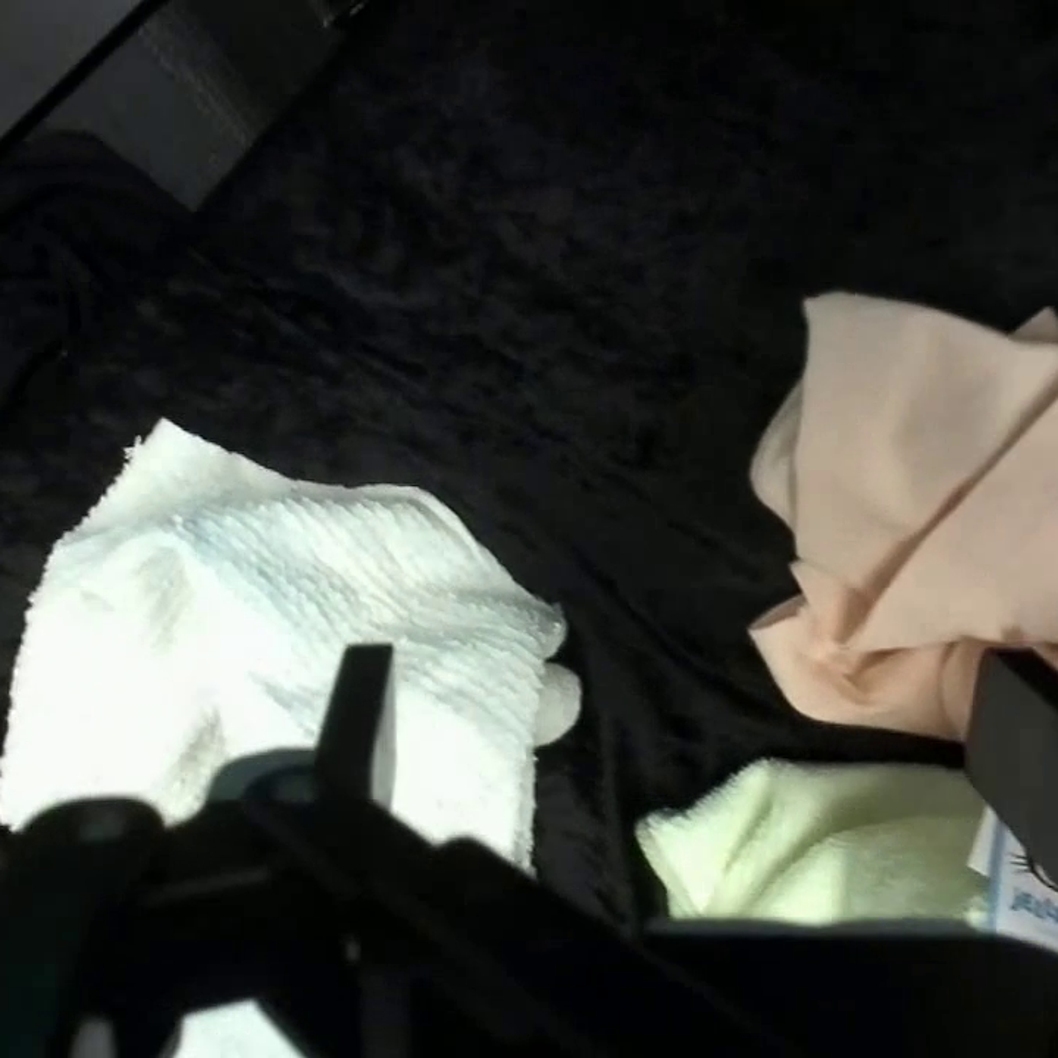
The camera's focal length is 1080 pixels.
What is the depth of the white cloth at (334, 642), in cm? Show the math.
True size ≈ 15.7 cm
Endpoints: (29, 619), (547, 659)
Size in pixels = √((547 − 29)² + (659 − 619)²) = 520 px
Depth = focal length × true size / size in pixels = 1080 × 15.7 / 520 = 32.6 cm
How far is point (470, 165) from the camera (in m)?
0.301
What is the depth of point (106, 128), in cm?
119.8
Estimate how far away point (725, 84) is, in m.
0.286
